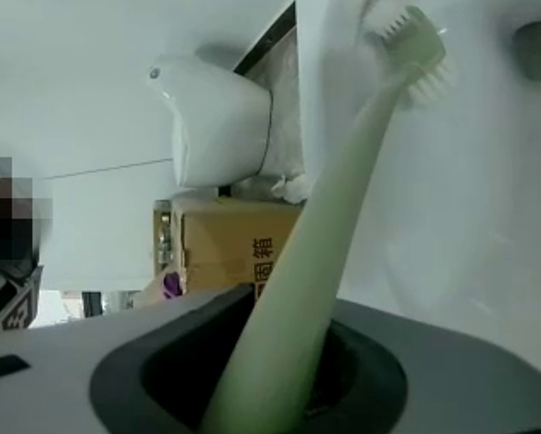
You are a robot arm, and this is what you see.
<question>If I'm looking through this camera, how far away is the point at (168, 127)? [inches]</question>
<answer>~63.6 inches</answer>
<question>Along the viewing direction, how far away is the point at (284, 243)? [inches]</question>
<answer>~32.6 inches</answer>
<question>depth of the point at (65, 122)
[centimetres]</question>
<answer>~134.4 centimetres</answer>
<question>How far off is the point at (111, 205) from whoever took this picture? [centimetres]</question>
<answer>~157.7 centimetres</answer>
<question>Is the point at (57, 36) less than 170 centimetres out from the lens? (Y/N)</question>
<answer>Y</answer>
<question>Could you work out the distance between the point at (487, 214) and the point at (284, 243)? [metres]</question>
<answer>~0.655 metres</answer>
